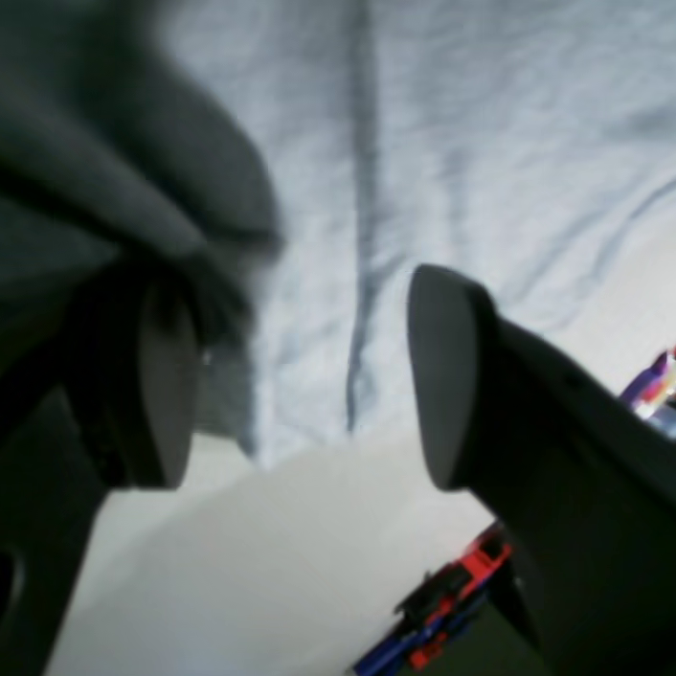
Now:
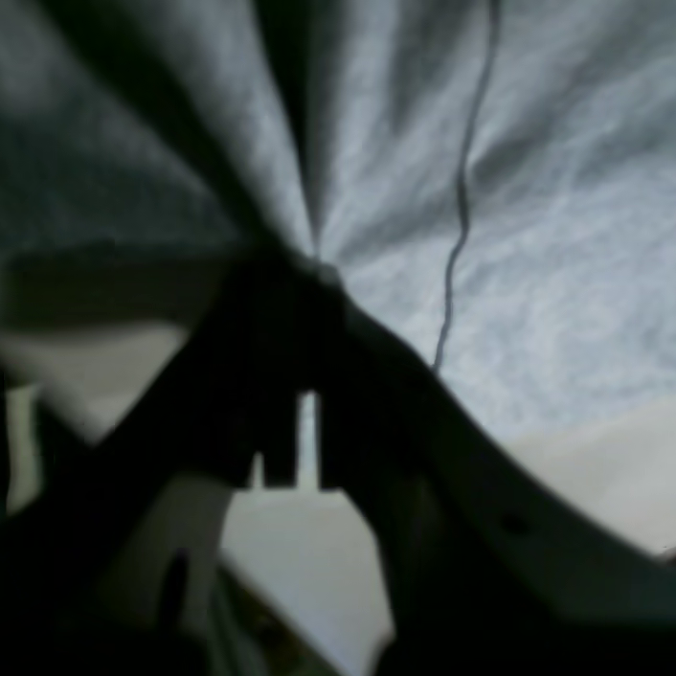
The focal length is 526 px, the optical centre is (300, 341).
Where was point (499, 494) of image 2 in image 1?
on the gripper
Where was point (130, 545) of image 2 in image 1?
on the gripper
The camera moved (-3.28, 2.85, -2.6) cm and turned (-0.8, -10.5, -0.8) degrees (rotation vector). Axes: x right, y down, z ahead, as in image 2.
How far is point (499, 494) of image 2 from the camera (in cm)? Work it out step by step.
In image 1: it moves with the camera, so can't triangulate
Depth by eye ≈ 6.1 cm
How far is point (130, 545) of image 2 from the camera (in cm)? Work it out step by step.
In image 1: it moves with the camera, so can't triangulate
Depth by eye ≈ 5.7 cm
